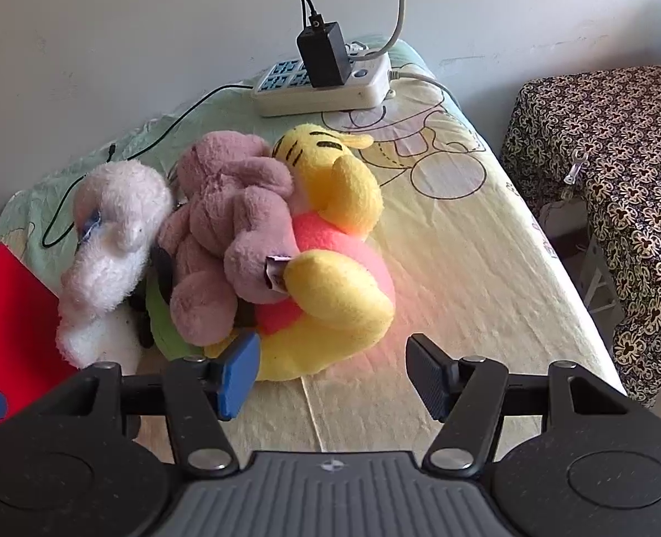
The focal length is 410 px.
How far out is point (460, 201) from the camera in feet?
1.09

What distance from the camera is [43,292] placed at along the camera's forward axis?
29.9 centimetres

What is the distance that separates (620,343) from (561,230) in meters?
0.78

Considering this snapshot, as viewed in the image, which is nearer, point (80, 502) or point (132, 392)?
point (80, 502)

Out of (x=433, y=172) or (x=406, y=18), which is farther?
(x=406, y=18)

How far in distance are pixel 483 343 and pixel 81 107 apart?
25.84 inches

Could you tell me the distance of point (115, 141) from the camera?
59.3cm

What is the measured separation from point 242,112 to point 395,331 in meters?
0.38

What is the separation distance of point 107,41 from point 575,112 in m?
0.73

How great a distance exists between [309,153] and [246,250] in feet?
0.27

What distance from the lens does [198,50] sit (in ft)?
1.74

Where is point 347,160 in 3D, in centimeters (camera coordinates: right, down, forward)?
(1.0, -6.5, 24.4)

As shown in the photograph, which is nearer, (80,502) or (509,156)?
(80,502)

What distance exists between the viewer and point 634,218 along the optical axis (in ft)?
1.34

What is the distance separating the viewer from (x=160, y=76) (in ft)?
1.79

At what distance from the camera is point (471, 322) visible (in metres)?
0.27

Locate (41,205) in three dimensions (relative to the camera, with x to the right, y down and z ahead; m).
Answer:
(-0.472, -0.094, 0.551)

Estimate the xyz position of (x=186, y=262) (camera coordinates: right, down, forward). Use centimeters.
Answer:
(-8.7, -0.3, 24.1)

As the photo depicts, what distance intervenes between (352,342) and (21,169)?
71.6 centimetres

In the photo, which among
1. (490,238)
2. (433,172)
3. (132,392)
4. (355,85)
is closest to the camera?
(132,392)

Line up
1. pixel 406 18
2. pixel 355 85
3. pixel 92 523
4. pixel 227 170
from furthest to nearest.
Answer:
1. pixel 406 18
2. pixel 355 85
3. pixel 227 170
4. pixel 92 523

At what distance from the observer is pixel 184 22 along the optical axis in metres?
0.49

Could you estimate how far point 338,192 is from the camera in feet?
0.80
